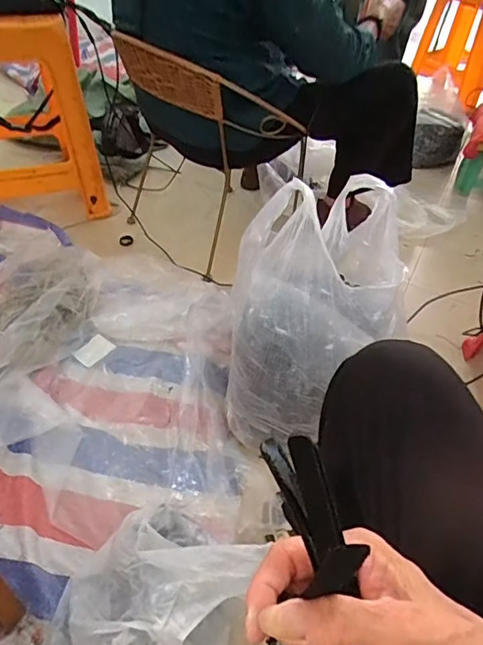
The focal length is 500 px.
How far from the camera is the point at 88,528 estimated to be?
74.9cm

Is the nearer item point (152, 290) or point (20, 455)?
point (20, 455)

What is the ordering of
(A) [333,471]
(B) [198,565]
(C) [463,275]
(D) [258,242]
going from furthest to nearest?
(C) [463,275] > (D) [258,242] > (B) [198,565] > (A) [333,471]

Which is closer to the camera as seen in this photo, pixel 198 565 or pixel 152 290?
pixel 198 565

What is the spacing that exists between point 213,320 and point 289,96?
19.89 inches

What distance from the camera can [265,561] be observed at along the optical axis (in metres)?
0.242

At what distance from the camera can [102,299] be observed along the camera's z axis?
1.099m

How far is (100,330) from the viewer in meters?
1.046

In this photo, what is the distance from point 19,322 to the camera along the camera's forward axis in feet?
3.120

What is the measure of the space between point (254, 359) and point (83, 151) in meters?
0.823

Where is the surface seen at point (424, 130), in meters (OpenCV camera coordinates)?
(0.618, -0.645, 1.672)

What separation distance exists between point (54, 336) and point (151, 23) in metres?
0.613

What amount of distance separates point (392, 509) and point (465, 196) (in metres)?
1.533

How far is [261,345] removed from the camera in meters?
0.771

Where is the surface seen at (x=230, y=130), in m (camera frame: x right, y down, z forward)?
(-0.023, -0.395, 1.019)

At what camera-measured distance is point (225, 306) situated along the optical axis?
1.017 m

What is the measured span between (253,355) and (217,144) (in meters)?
0.510

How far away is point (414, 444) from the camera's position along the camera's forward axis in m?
0.406

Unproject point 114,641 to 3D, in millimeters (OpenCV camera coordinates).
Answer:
(-139, 348, 542)

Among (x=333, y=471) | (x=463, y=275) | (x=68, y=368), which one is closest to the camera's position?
(x=333, y=471)

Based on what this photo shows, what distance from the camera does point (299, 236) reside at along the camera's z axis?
70.2 centimetres

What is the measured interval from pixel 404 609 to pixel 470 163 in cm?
172.1
